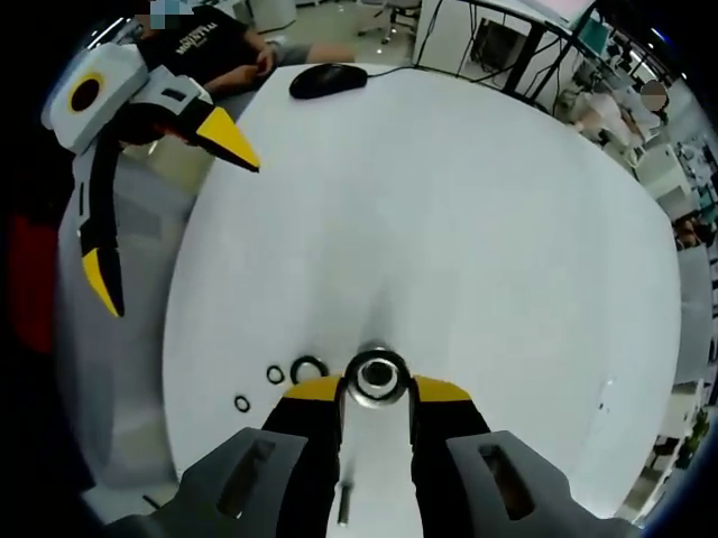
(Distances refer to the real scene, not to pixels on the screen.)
dist pixel (228, 268) to pixel (297, 308): 88 mm
dist pixel (318, 140) to pixel (208, 392): 309 mm
dist pixel (255, 387) to pixel (395, 433): 139 mm
pixel (395, 433) range from camera: 184 mm
